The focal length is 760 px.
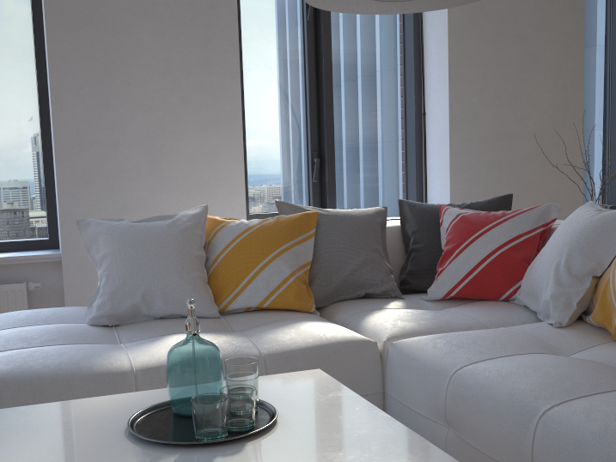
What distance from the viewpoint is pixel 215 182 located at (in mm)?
4215

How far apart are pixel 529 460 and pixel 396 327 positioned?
0.92 meters

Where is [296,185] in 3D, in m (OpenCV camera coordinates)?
(-0.07, -0.29, 4.86)

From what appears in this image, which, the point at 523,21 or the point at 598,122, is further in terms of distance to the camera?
the point at 598,122

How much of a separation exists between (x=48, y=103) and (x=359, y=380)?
8.56ft

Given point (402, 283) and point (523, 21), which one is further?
point (523, 21)

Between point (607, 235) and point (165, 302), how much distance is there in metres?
1.62

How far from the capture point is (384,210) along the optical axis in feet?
11.6

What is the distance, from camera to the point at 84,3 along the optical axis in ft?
12.9

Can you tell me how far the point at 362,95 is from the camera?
4.98 metres

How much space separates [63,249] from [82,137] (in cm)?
59

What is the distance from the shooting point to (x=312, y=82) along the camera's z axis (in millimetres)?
4806

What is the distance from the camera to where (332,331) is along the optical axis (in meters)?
2.63

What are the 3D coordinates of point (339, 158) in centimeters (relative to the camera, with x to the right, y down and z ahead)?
(21, -47, 495)

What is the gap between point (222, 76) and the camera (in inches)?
165

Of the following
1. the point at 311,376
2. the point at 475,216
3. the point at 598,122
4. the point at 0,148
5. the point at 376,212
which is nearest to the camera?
the point at 311,376

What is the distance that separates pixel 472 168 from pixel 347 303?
193 cm

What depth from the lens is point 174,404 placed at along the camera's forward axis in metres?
1.71

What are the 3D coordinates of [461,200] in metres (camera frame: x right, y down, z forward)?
(0.96, -0.19, 4.74)

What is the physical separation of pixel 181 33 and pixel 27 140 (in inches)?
42.3

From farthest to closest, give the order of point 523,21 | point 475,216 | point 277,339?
point 523,21, point 475,216, point 277,339

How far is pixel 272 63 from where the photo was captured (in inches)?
187

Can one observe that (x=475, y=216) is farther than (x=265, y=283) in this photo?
Yes
